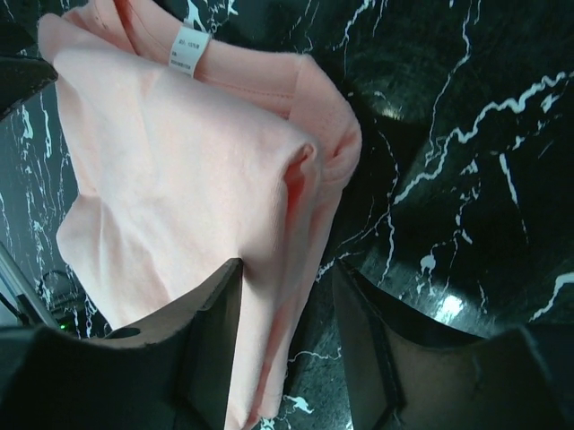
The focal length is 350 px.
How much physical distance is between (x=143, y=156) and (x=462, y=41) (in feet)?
0.535

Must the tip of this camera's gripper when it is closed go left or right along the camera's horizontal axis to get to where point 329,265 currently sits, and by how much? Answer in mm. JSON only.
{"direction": "right", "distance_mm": 21}

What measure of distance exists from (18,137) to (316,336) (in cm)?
43.3

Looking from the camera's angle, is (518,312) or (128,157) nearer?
(518,312)

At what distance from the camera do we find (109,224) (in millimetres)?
241

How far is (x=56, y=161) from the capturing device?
361 millimetres

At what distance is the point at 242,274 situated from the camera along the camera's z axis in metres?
0.151

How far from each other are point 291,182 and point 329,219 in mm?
31

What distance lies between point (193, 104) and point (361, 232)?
0.094 m

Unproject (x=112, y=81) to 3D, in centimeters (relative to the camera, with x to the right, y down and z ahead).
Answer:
(-9.3, -7.1, 18.1)

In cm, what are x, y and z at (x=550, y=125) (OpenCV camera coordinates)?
(8.2, -2.9, 10.9)

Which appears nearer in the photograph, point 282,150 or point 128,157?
point 282,150

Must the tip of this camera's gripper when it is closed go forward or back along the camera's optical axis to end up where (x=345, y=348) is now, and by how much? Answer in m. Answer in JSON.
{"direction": "back", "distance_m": 0.029}

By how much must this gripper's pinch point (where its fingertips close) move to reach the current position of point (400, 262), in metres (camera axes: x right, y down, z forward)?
(0.050, 0.000, 0.004)

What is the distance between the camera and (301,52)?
0.156m

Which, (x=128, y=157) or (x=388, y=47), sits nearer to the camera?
(x=388, y=47)

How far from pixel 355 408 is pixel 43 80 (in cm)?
24.1

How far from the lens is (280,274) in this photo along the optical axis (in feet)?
0.499

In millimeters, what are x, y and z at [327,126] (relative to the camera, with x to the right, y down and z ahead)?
(15, -38, 144)

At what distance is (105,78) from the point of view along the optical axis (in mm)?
183

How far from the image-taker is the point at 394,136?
14.0 centimetres

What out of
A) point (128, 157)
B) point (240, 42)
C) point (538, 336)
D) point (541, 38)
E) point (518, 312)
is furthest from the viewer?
point (128, 157)

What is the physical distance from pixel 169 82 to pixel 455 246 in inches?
5.66

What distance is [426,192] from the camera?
13.8cm

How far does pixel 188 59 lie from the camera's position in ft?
0.603

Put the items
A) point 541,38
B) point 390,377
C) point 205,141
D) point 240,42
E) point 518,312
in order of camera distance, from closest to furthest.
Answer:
point 390,377, point 541,38, point 518,312, point 205,141, point 240,42

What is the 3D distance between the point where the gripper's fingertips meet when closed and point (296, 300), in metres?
0.032
